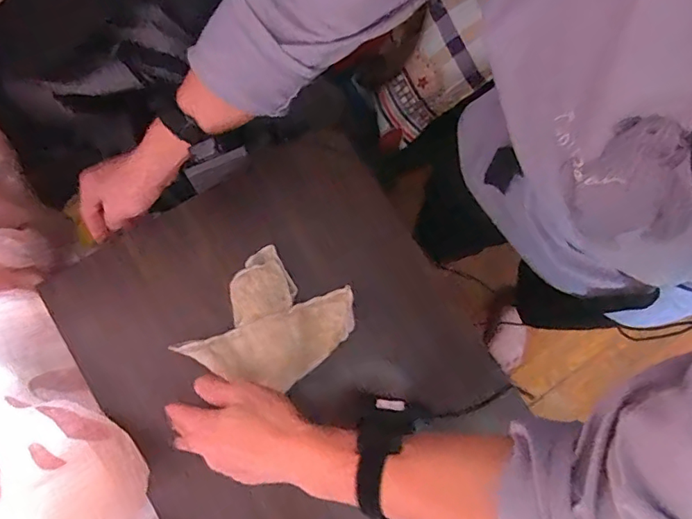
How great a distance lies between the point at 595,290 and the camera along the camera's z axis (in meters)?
0.651

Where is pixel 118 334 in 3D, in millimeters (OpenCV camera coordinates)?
(-288, 95, 639)

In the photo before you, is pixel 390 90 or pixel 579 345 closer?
pixel 390 90

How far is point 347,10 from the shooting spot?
1.244 feet

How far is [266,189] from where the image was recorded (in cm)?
75.6

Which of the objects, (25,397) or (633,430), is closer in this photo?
(633,430)

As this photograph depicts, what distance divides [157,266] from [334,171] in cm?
30.3

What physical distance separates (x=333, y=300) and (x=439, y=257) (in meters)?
0.352

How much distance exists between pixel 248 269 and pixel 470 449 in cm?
33.7

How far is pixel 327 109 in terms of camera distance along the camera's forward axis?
34.53 inches

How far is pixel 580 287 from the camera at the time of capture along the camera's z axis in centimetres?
66.6

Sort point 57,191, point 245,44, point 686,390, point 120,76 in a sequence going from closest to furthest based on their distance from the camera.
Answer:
point 686,390
point 245,44
point 120,76
point 57,191

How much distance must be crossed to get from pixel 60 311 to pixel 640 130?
0.614m

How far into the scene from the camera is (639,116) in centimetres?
28.7

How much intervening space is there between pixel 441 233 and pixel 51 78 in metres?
0.618

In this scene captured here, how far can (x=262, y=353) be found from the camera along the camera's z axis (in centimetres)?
57.6

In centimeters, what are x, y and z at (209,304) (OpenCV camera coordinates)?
(-19.2, 6.3, 71.2)

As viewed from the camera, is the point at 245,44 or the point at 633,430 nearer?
the point at 633,430

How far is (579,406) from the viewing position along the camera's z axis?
4.553 ft

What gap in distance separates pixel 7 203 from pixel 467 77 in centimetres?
67.7

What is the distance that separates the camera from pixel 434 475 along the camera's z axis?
0.370 m

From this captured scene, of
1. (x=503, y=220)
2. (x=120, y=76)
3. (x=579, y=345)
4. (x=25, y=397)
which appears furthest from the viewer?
(x=579, y=345)

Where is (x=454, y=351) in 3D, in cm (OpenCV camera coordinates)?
(16.7, 14.2, 77.9)
